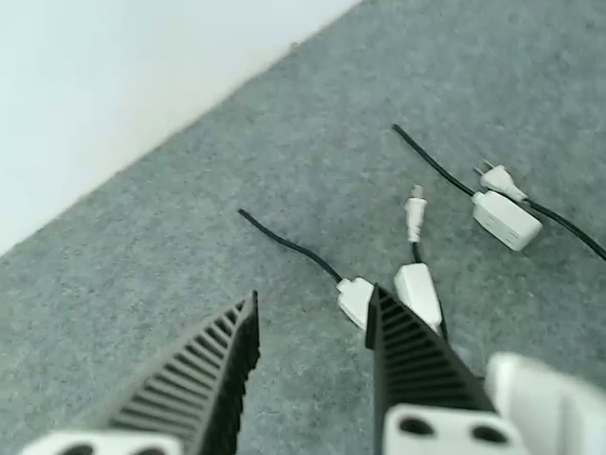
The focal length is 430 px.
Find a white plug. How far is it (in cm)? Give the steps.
Pixel: (499, 215)
Edge pixels: (473, 195), (530, 239)
Size in the image = √((530 − 473)² + (239 − 195)²) = 72 px
Real size ≈ 6.0 cm
Depth = focal length × real size ÷ size in the image = 430 × 6.0 ÷ 72 = 35.8 cm
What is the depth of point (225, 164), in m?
0.465
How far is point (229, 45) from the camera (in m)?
0.488
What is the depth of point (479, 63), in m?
0.480
